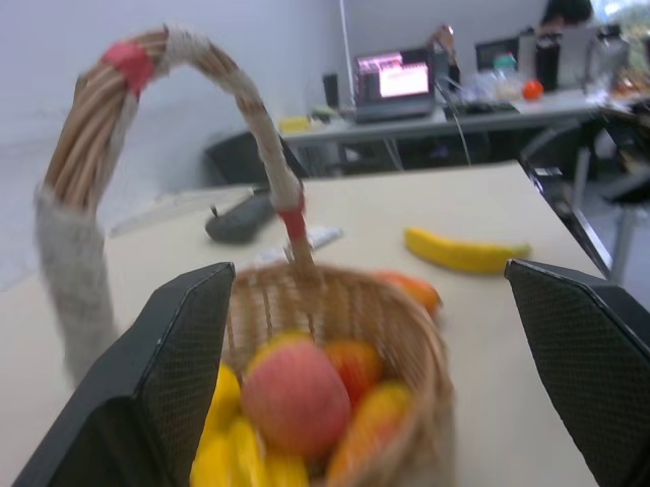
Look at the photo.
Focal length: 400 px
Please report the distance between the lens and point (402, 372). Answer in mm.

Depth: 247 mm.

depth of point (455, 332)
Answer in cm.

Looks like 36.1 cm.

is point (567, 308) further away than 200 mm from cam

nope

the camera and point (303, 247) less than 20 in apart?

yep

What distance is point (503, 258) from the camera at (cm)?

About 43.6 cm from the camera.

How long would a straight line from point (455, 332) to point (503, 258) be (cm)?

Approximately 12.6 cm.

